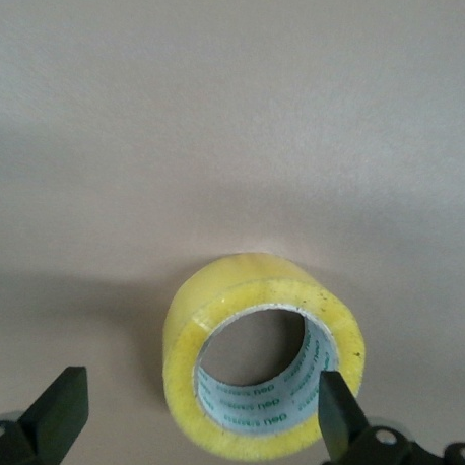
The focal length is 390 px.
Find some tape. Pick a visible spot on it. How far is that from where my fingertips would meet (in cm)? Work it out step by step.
Where the fingertips would meet: pixel (203, 391), depth ≈ 16.4 cm
Tape: pixel (267, 420), depth ≈ 23.0 cm
Ahead = object depth - fingertip depth = 23.0 - 16.4 = 6.6 cm
Right of the fingertips ≈ 3.3 cm
Down from the fingertips ≈ 4.2 cm
Distance = √(ahead² + right² + down²) = √(6.6² + 3.3² + 4.2²) = 8.5 cm
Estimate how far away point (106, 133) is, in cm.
21.3
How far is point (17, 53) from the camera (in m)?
0.20
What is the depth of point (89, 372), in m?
0.24
